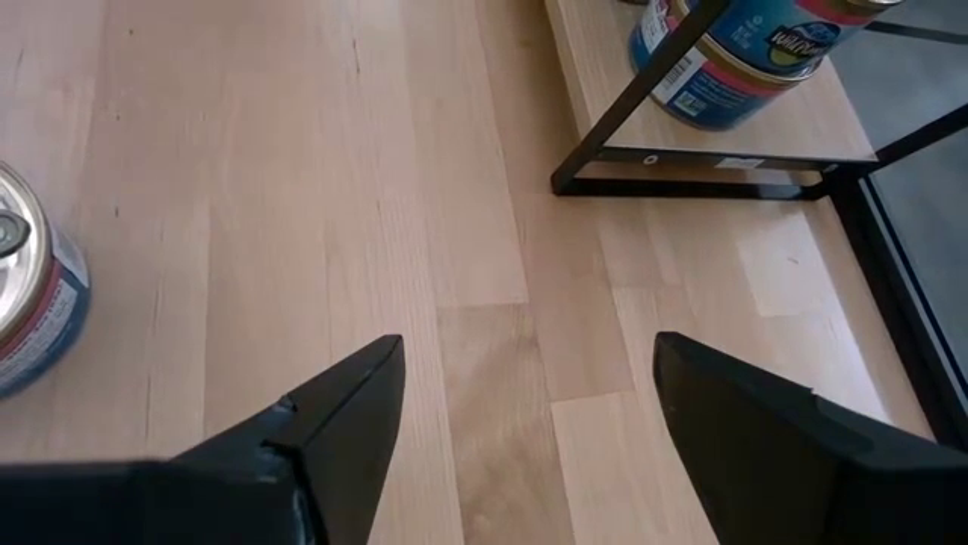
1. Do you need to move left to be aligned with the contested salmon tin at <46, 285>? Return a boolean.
true
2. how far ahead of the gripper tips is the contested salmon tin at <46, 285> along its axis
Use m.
around 0.044 m
